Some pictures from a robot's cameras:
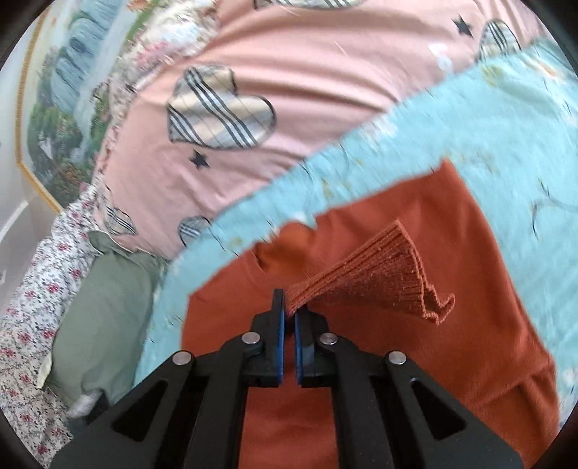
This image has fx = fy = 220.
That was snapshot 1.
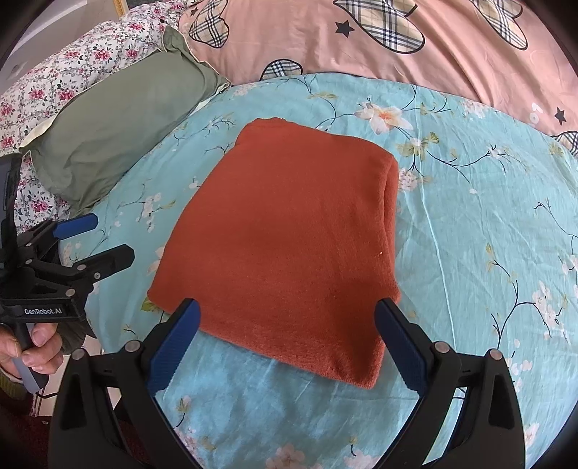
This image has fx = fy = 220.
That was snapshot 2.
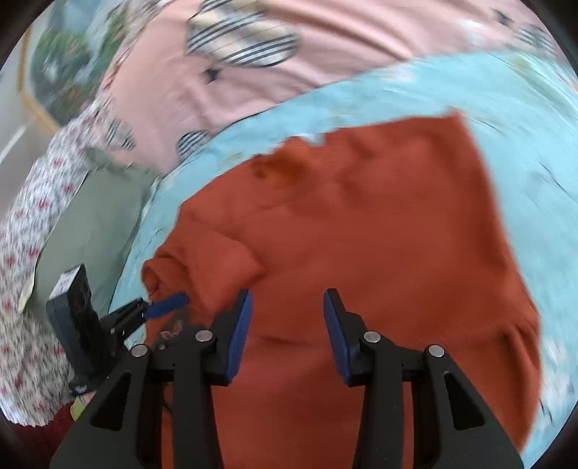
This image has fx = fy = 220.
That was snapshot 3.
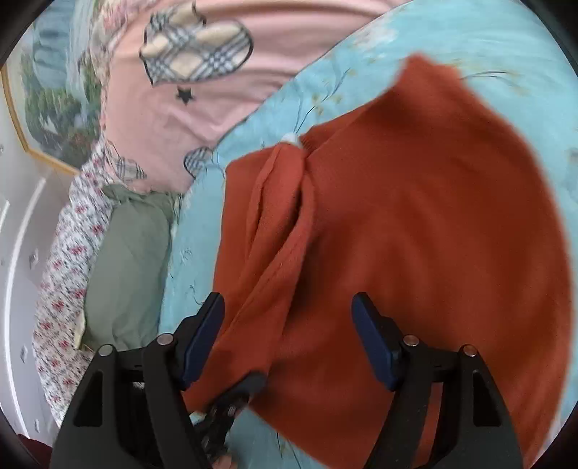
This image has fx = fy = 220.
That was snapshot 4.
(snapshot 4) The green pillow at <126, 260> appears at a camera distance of 56.0 centimeters.
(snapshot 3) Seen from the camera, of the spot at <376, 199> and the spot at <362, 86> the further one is the spot at <362, 86>.
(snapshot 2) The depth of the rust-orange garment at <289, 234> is 20.2 centimeters.
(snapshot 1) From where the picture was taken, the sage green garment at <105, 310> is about 46.0 centimeters away.
